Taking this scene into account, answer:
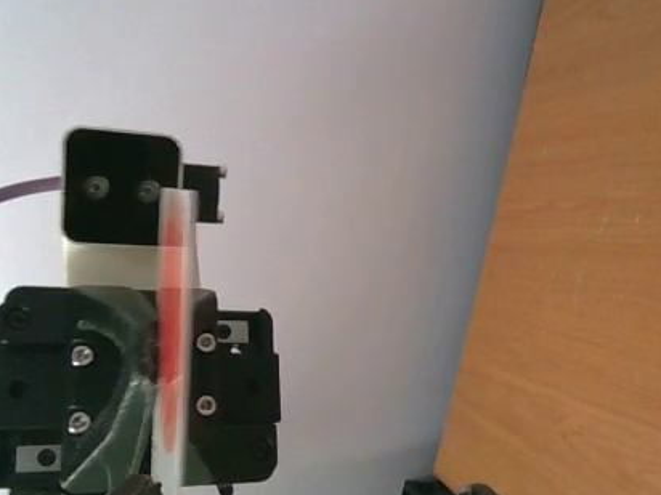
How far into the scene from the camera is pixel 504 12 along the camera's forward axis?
2.546ft

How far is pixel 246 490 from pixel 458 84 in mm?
553

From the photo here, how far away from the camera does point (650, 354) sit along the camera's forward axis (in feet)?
1.53

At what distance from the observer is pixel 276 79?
2.344 feet

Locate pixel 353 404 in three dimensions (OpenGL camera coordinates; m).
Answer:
(0.028, -0.194, -0.768)

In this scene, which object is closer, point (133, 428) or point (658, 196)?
point (133, 428)

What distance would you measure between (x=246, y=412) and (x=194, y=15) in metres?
0.57

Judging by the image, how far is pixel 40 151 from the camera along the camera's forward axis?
25.72 inches

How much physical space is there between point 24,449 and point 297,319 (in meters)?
0.54

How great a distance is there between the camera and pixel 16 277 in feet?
2.10

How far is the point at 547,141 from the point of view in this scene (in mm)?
647

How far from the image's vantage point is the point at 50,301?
208 mm

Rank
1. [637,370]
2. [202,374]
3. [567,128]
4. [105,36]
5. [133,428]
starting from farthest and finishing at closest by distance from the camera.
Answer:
[105,36] → [567,128] → [637,370] → [202,374] → [133,428]

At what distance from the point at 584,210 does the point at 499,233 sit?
133 millimetres

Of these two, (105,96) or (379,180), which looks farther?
(379,180)

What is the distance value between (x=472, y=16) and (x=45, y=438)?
2.319ft

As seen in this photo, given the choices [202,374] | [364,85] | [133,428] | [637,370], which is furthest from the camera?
[364,85]

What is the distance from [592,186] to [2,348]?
1.660ft

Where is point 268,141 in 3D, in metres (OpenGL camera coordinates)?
(-0.070, 0.119, -0.717)

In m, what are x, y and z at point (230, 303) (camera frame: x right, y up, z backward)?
(-0.116, -0.065, -0.719)

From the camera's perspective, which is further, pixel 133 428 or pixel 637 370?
pixel 637 370

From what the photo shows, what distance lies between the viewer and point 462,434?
68.1 centimetres

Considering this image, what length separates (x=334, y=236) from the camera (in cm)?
74.5
